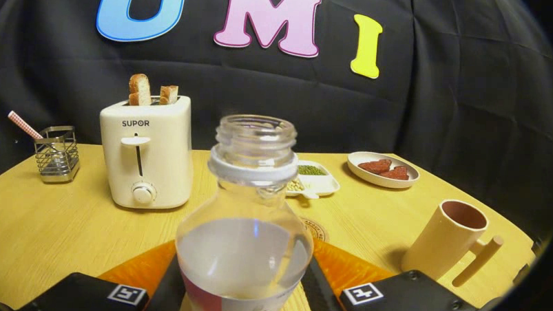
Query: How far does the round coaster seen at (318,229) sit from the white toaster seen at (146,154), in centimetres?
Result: 25.4 centimetres
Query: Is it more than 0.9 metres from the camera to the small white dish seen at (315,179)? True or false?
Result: False
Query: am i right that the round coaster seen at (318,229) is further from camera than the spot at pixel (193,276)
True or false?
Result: True
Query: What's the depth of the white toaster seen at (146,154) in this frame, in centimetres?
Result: 24.5 centimetres
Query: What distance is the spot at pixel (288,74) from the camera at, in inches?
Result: 26.1 inches
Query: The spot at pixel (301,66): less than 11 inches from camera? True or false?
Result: False
